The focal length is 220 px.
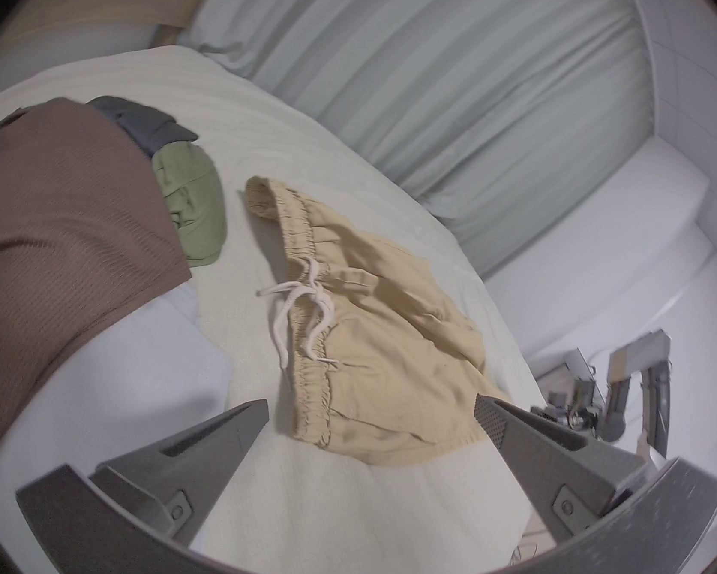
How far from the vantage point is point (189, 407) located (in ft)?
0.32

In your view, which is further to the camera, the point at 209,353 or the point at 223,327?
the point at 223,327

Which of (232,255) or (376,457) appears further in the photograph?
(232,255)

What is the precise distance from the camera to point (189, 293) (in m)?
0.14

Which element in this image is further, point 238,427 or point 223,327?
point 223,327

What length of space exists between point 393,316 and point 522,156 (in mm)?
1588

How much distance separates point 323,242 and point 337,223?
0.079ft

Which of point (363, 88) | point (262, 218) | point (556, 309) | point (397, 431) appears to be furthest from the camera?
point (556, 309)

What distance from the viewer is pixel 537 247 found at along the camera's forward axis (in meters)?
1.69

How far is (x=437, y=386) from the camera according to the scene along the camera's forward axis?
10.76 inches

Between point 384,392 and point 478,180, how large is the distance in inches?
59.25

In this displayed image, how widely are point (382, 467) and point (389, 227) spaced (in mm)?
519

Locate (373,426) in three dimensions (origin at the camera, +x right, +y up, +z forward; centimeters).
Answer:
(1.2, -12.4, 17.7)

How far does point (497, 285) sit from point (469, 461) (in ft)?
6.92

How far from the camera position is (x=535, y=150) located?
42.02 inches

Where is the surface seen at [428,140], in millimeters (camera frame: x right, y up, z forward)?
(381, 816, 1065)

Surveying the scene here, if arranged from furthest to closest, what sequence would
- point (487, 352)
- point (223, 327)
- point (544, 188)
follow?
point (544, 188)
point (487, 352)
point (223, 327)

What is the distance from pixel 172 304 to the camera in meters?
0.12

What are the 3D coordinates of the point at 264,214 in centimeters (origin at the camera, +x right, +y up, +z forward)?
(-10.7, 8.2, 23.7)

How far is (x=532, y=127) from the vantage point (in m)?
0.94

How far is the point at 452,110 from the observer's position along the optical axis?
3.019 ft

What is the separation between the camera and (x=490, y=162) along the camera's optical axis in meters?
1.14

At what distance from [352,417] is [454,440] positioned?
0.16 m
